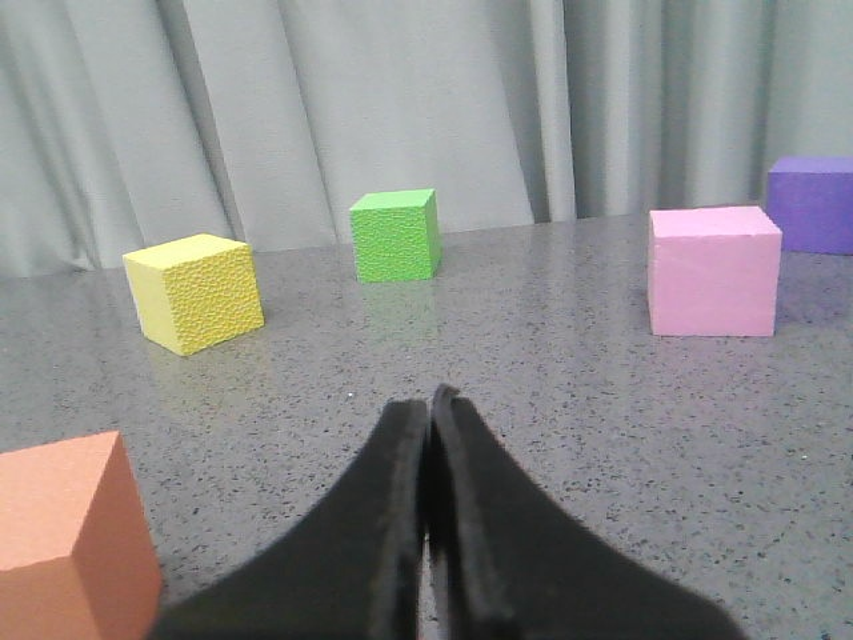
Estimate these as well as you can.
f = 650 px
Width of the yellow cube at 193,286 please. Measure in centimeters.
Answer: 8.4 centimeters
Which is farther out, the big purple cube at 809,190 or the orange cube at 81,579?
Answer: the big purple cube
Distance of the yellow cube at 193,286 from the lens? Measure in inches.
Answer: 16.3 inches
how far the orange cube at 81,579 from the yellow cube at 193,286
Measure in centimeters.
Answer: 27.0 centimeters
